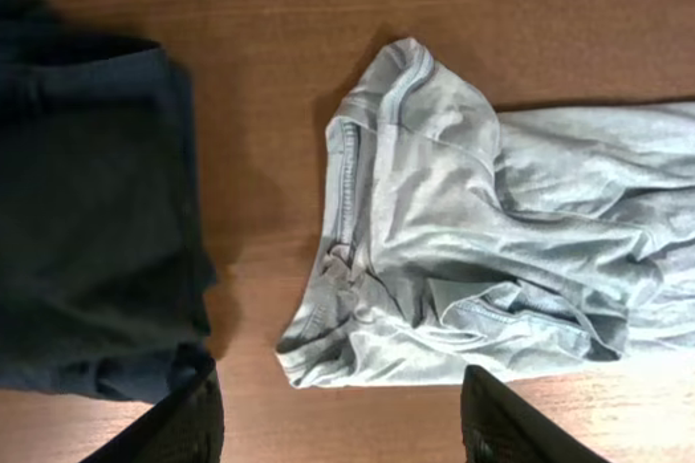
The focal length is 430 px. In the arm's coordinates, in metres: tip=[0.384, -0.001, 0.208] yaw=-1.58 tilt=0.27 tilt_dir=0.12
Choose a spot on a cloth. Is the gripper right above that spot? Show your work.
Cloth: pixel (545, 238)
Going straight down, the gripper lands at: (355, 228)
Offset right in the picture ≈ 0.132 m
Offset up in the picture ≈ -0.004 m
Picture right, in the arm's axes = (cos(yaw), sin(yaw)) = (cos(-1.58), sin(-1.58)) = (-0.009, -1.000)
Picture up, in the arm's axes = (-sin(yaw), cos(yaw)) = (1.000, -0.009)
Move = offset right * picture right + offset up * picture up = 0.132 * (-0.009, -1.000) + (-0.004) * (1.000, -0.009) = (-0.005, -0.132) m
Goal = tip + move = (0.384, -0.001) + (-0.005, -0.132) = (0.379, -0.133) m
Distance to move = sqrt((-0.005)^2 + (-0.132)^2) = 0.132 m
Lined up (within 0.02 m)? 0.132 >= 0.02, so no
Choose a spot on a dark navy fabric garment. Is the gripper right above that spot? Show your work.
Dark navy fabric garment: pixel (68, 271)
Going straight down, the gripper lands at: (355, 228)
Offset right in the picture ≈ -0.162 m
Offset up in the picture ≈ -0.015 m
Picture right, in the arm's axes = (cos(yaw), sin(yaw)) = (cos(-1.58), sin(-1.58)) = (-0.009, -1.000)
Picture up, in the arm's axes = (-sin(yaw), cos(yaw)) = (1.000, -0.009)
Move = offset right * picture right + offset up * picture up = -0.162 * (-0.009, -1.000) + (-0.015) * (1.000, -0.009) = (-0.014, 0.162) m
Goal = tip + move = (0.384, -0.001) + (-0.014, 0.162) = (0.370, 0.161) m
Distance to move = sqrt((-0.014)^2 + 0.162^2) = 0.163 m
Lined up (within 0.02 m)? 0.163 >= 0.02, so no
